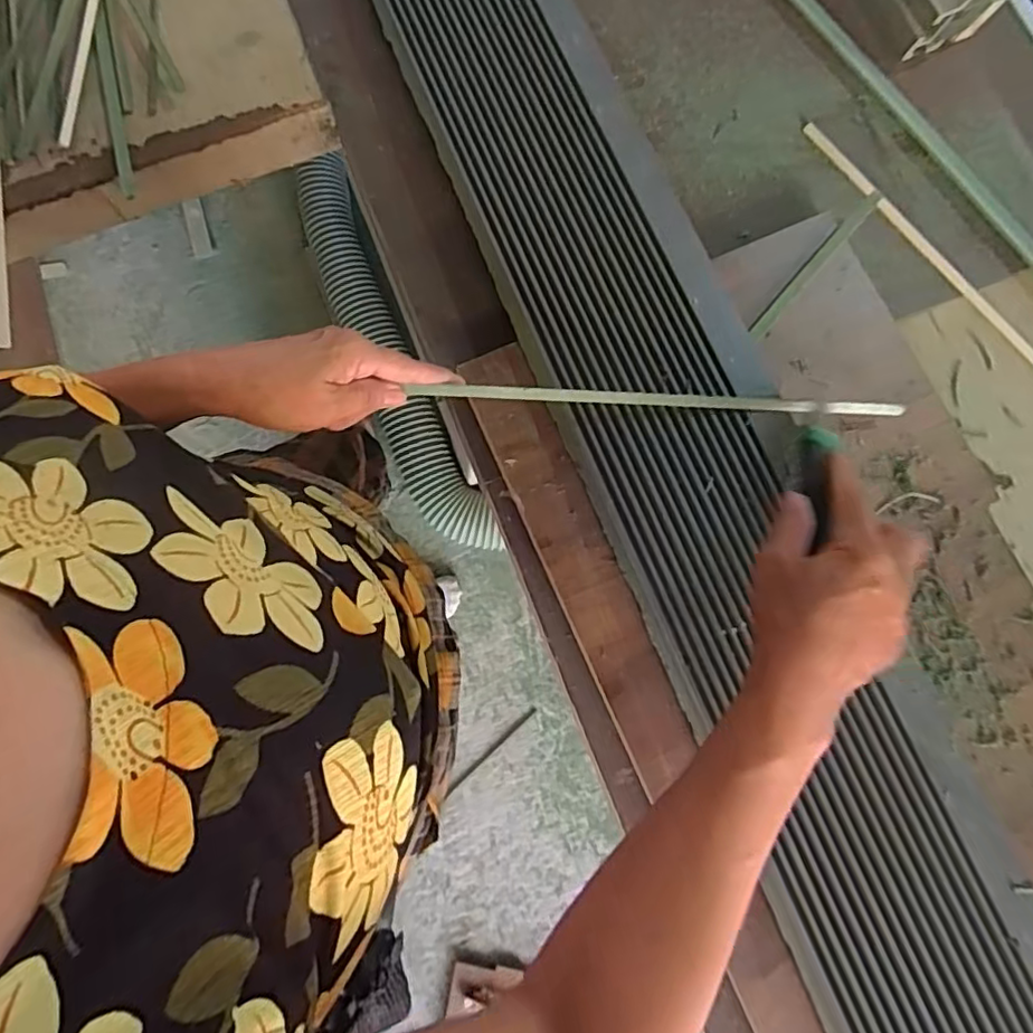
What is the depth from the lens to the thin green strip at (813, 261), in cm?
50.1
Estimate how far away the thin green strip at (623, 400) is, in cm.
44.2
